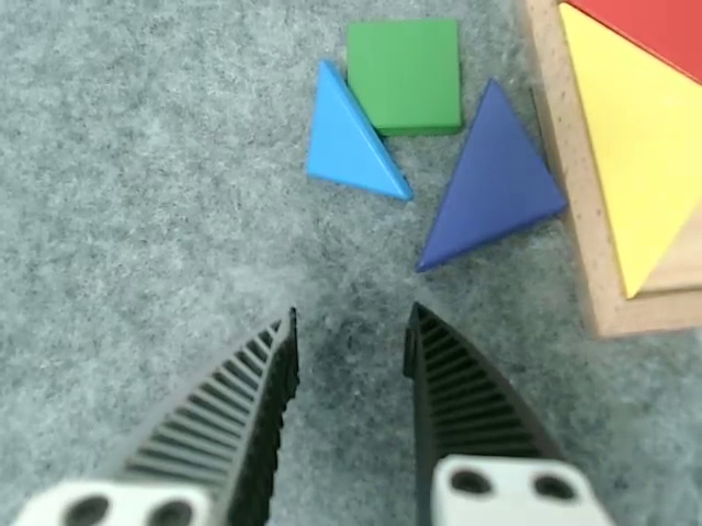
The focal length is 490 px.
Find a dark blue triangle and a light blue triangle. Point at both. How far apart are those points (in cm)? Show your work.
Dark blue triangle: pixel (493, 181), depth ≈ 14.9 cm
Light blue triangle: pixel (349, 144), depth ≈ 15.0 cm
Gap in the image plane ≈ 4.5 cm
Depth gap = 15.0 - 14.9 = 0.1 cm
Straight-line distance = √(gap in the image plane² + depth gap²) = √(4.5² + 0.1²) = 4.5 cm
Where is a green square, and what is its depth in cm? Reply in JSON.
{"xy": [405, 75], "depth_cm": 15.8}
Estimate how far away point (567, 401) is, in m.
0.14
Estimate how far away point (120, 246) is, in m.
0.16
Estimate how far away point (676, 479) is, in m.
0.14
